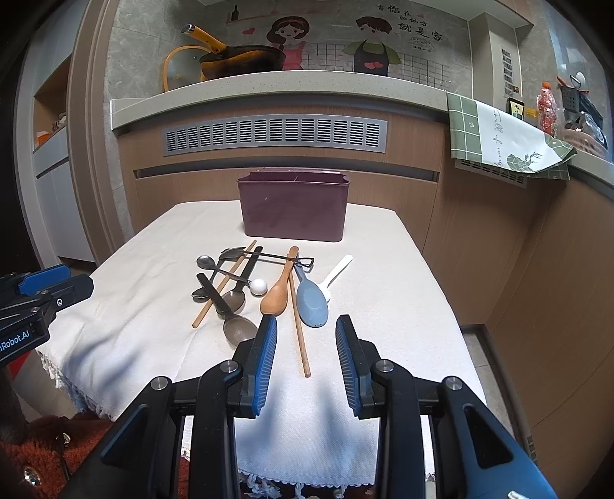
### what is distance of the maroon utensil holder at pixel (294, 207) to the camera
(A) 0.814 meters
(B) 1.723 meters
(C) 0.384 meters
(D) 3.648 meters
C

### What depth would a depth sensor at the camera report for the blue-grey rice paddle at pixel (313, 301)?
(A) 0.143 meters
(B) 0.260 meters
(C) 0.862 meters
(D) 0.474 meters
B

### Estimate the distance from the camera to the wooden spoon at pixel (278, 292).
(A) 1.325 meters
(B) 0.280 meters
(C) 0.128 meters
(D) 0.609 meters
B

